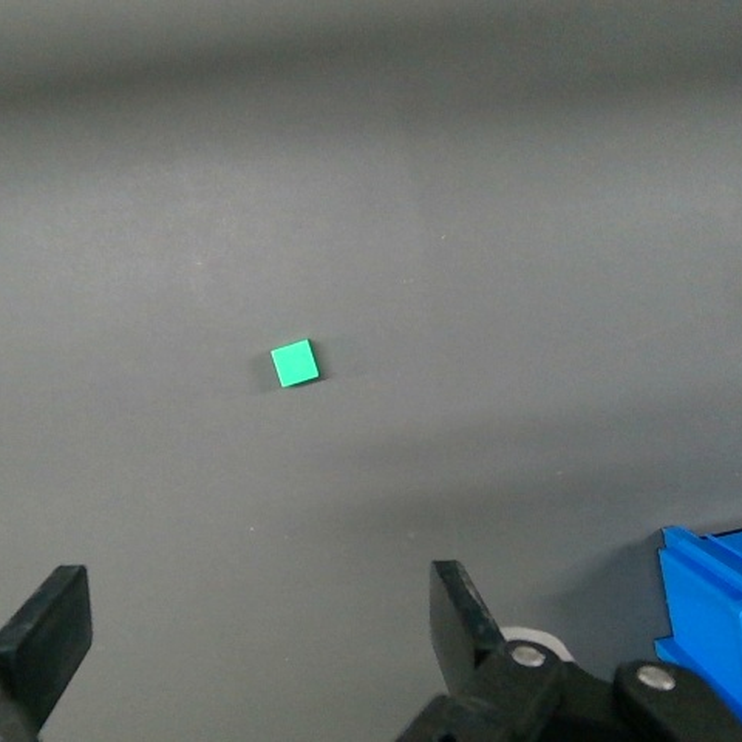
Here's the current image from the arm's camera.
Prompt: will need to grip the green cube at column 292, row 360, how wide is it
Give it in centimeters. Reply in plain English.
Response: Edge to edge, the green cube at column 292, row 360 spans 4.0 cm.

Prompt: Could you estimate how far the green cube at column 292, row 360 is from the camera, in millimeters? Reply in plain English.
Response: Looking through the camera, the green cube at column 292, row 360 is about 552 mm away.

